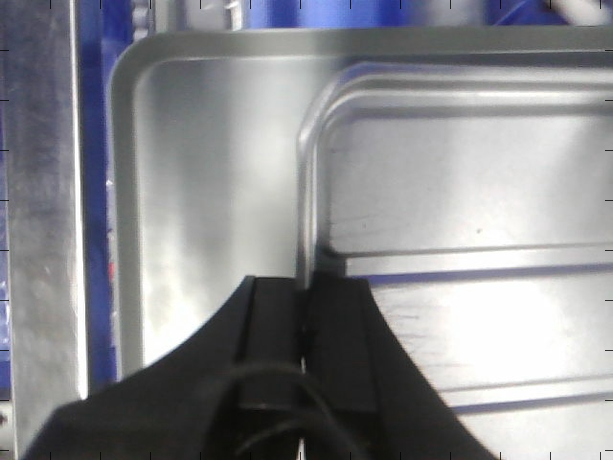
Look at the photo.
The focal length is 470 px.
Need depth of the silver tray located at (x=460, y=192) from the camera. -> 6.1 inches.
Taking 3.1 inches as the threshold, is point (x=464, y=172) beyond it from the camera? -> Yep.
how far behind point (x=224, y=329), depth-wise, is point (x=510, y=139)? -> 2.6 inches.
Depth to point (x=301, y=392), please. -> 3.0 inches.
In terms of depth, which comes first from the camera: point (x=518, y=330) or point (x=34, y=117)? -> Point (x=518, y=330).
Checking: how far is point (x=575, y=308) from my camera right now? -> 6.4 inches.
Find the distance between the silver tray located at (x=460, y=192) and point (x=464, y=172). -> 0.3 inches.
